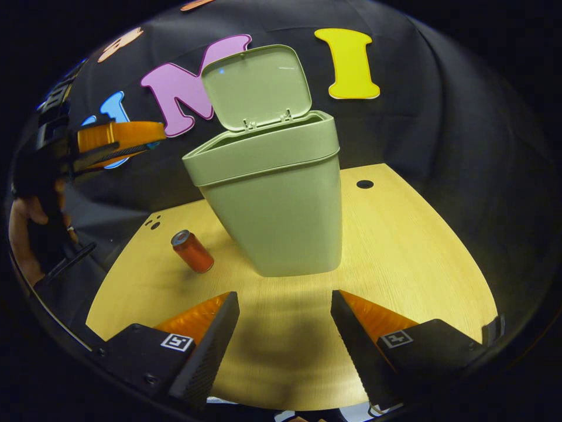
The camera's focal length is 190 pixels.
**Question:** If I'm looking through this camera, how far away is the point at 276,300? A rough figure will do.
**Answer:** 0.30 m

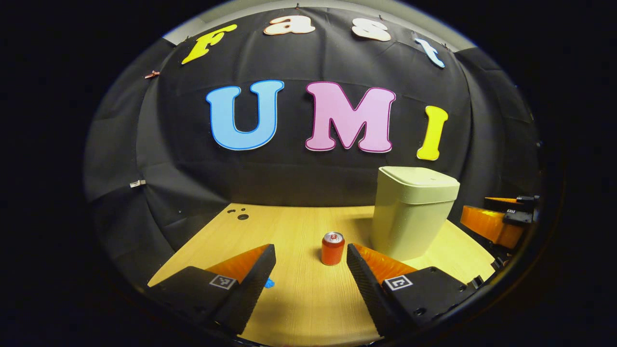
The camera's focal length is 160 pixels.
**Question:** If I'm looking through this camera, how far away is the point at 287,213? A rough figure will do.
**Answer:** 0.69 m

